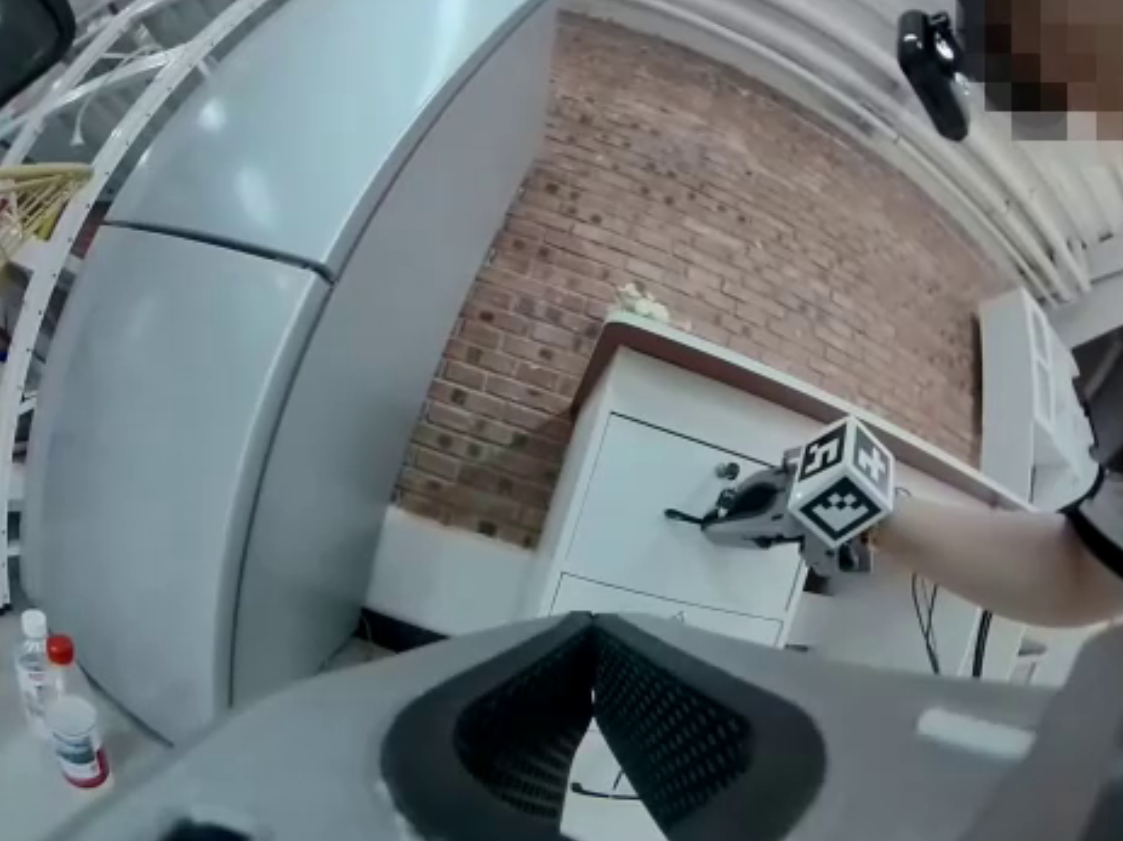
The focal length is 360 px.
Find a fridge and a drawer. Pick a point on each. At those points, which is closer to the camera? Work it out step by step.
Fridge: pixel (284, 260), depth: about 30.4 cm
Drawer: pixel (646, 471), depth: about 41.4 cm
Depths: 30.4 < 41.4
Answer: fridge
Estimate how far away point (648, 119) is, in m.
1.10
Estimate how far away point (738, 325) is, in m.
1.06
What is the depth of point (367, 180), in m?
0.33
